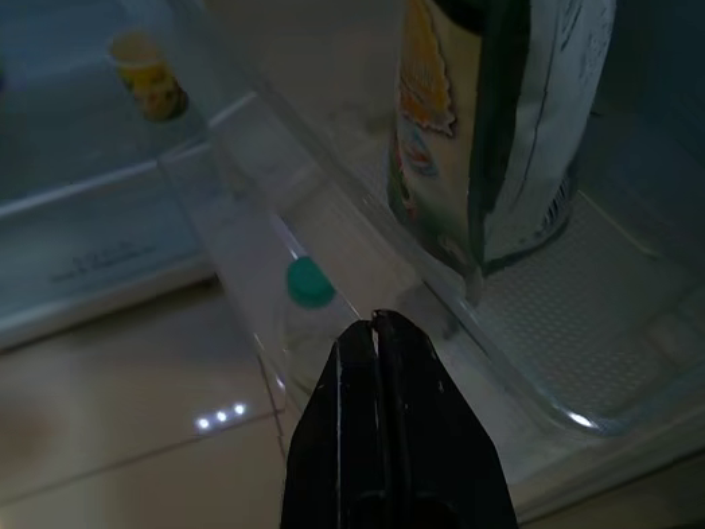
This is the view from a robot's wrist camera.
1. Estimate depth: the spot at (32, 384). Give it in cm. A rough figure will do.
Roughly 84cm.
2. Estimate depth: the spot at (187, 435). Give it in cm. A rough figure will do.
Roughly 81cm.
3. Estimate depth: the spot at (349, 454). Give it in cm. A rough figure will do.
Roughly 7cm.
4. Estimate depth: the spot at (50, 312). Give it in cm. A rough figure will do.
Roughly 83cm.
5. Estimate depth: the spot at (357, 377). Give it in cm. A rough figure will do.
Roughly 9cm.
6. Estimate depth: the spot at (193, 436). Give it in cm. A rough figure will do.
Roughly 81cm.
